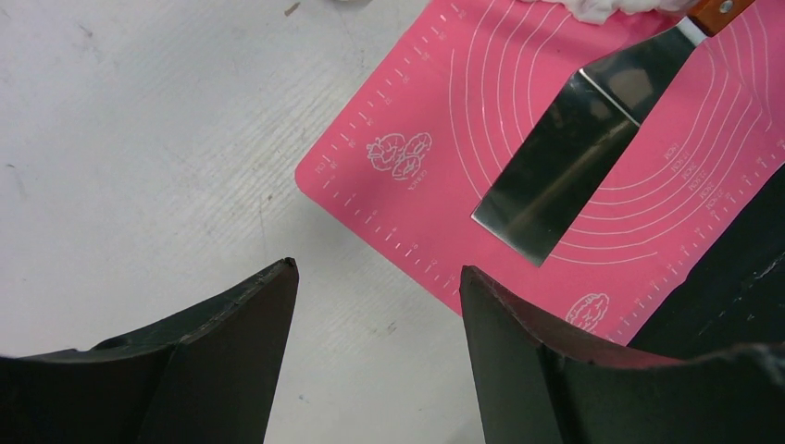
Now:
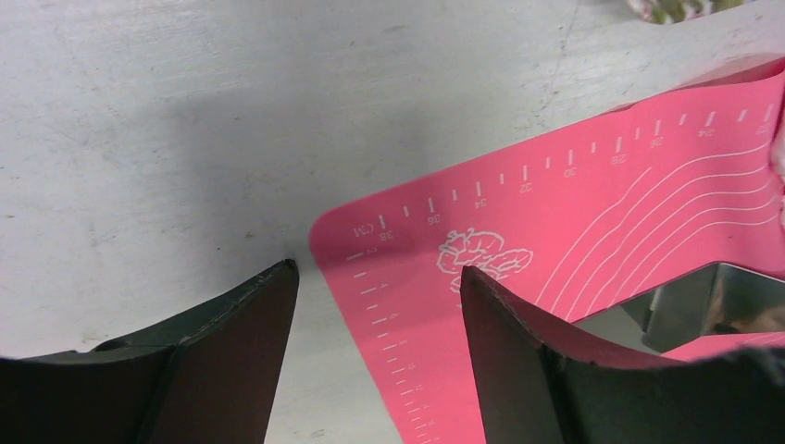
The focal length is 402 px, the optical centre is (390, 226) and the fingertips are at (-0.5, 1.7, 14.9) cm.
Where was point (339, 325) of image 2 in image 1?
[347, 232]
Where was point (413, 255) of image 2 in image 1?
[357, 169]
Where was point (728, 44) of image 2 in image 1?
out of view
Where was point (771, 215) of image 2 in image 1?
[562, 18]
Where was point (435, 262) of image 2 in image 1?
[372, 166]
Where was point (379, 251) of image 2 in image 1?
[336, 175]
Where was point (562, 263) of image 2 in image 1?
[454, 130]
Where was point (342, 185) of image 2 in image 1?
[294, 150]
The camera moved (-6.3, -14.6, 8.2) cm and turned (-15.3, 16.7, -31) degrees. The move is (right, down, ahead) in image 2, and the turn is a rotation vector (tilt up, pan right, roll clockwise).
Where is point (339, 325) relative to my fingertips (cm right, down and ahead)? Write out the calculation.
Match in image 1: (347, 232)
Lens distortion: small
Without the rotation = (347, 232) rotated by (15.3, -16.7, 31) degrees = (256, 63)
Parallax in y = 63 - 325 = -262 px
Pixels from centre = 63 - 226 = -163 px
Depth = (focal length · move down - pixels from centre · move ahead) / parallax = (402 · (-14.6) - (-163) · 8.2) / (-262) = (-5869.2 - (-1336.6)) / (-262) = -4532.6 / (-262) = 17.3 cm
Right of the camera = (x - centre x) · depth / focal length = (339 - 390) · 17.3 / 402 = -2.2 cm
Down from the camera = (y - centre y) · depth / focal length = (325 - 226) · 17.3 / 402 = 4.3 cm
Offset = (right, down, depth) - fingertips = (-2.2, 4.3, 17.3) - (-0.5, 1.7, 14.9) = (-1.7, 2.6, 2.4) cm
Would the fingertips close on that exact spot? no
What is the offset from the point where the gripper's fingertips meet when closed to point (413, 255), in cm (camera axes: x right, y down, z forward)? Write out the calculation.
Match in image 1: (357, 169)
Lens distortion: small
Without the rotation = (357, 169) rotated by (15.3, -16.7, 31) degrees = (302, 6)
Parallax in y = 6 - 255 = -249 px
Pixels from centre = 6 - 226 = -220 px
Depth = (focal length · move down - pixels from centre · move ahead) / parallax = (402 · (-14.6) - (-220) · 8.2) / (-249) = (-5869.2 - (-1804)) / (-249) = -4065.2 / (-249) = 16.3 cm
Right of the camera = (x - centre x) · depth / focal length = (413 - 390) · 16.3 / 402 = 0.9 cm
Down from the camera = (y - centre y) · depth / focal length = (255 - 226) · 16.3 / 402 = 1.2 cm
Offset = (right, down, depth) - fingertips = (0.9, 1.2, 16.3) - (-0.5, 1.7, 14.9) = (1.4, -0.5, 1.4) cm
Would the fingertips close on that exact spot? maybe
